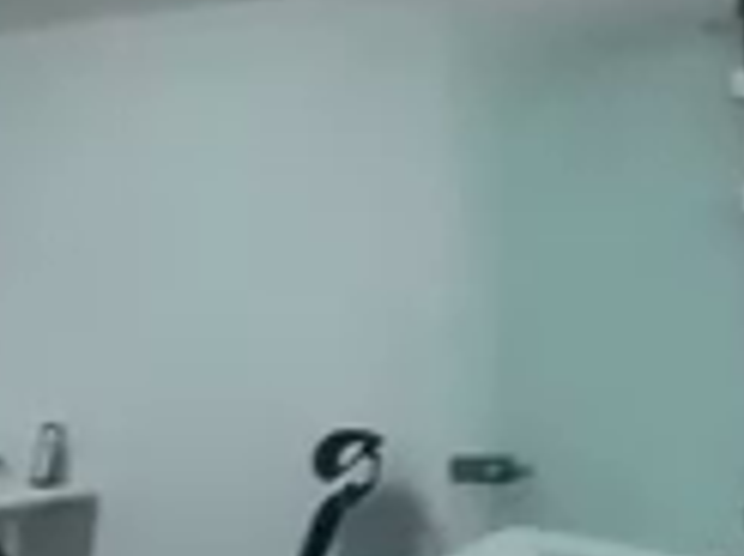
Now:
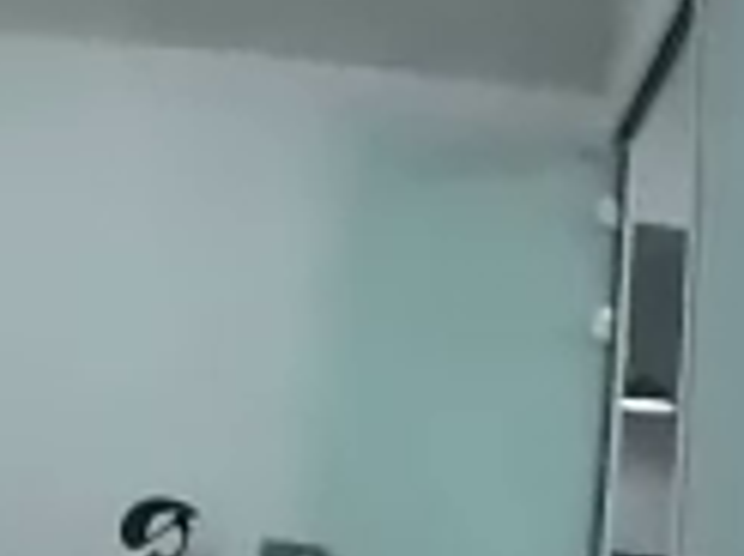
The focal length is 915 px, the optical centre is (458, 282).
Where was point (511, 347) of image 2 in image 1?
[665, 235]
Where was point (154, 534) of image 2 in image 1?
[345, 465]
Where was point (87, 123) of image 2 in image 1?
[216, 87]
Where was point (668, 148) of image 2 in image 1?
out of view
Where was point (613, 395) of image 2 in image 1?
out of view
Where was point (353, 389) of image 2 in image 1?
[515, 301]
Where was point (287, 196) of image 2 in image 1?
[420, 123]
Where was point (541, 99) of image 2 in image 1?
out of view
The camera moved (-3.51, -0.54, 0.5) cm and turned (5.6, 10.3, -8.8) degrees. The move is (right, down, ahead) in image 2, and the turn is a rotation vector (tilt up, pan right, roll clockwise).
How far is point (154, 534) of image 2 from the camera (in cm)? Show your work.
Same point in image 1: (345, 465)
Lens distortion: too large to triangulate
Depth ≈ 221.2 cm
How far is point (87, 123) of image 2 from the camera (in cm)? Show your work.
Same point in image 1: (216, 87)
Lens distortion: too large to triangulate
Depth ≈ 272.4 cm
